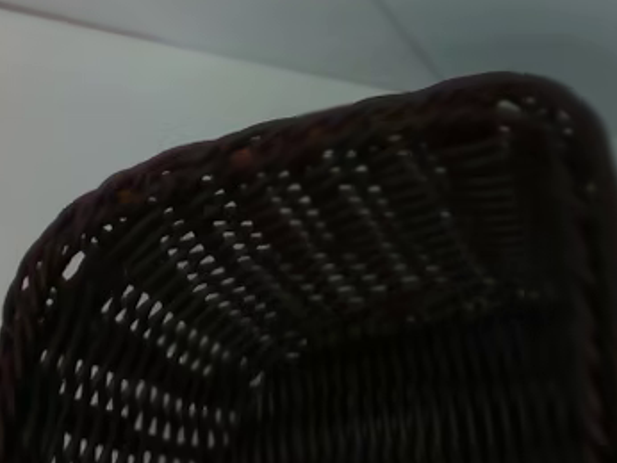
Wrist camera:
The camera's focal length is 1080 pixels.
Check whether the distance from the camera to the spot at (227, 68) is below 400 mm. Answer: no
Along the viewing direction, how far away is the spot at (414, 319)? In millimeters, please. Answer: approx. 406 mm
what depth is the spot at (193, 444) at
In millimeters, please. Answer: approx. 415 mm
